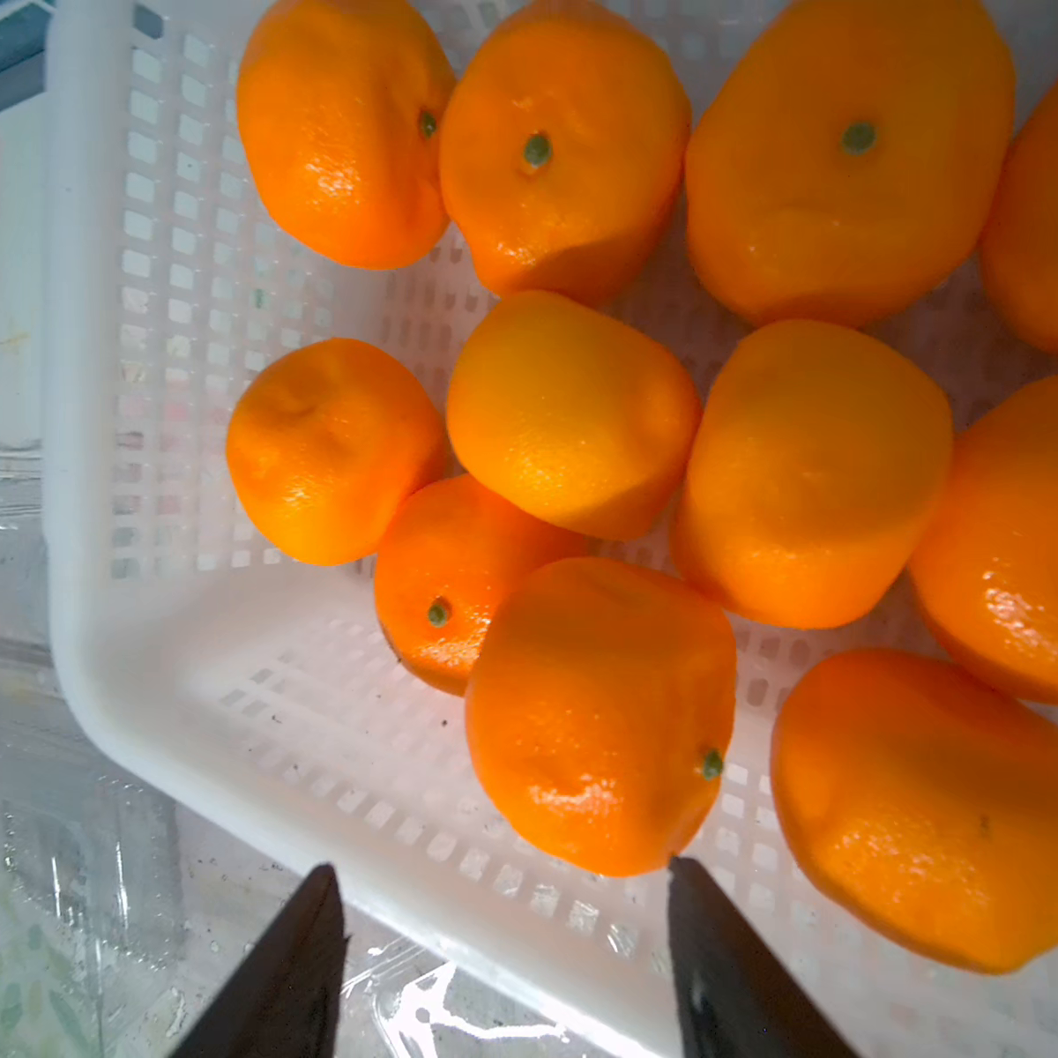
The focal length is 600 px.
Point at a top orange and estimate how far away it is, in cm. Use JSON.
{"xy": [567, 112], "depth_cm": 15.9}
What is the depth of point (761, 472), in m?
0.14
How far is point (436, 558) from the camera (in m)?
0.19
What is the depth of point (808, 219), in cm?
14.1
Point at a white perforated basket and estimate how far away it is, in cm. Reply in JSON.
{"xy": [238, 685], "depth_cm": 21.8}
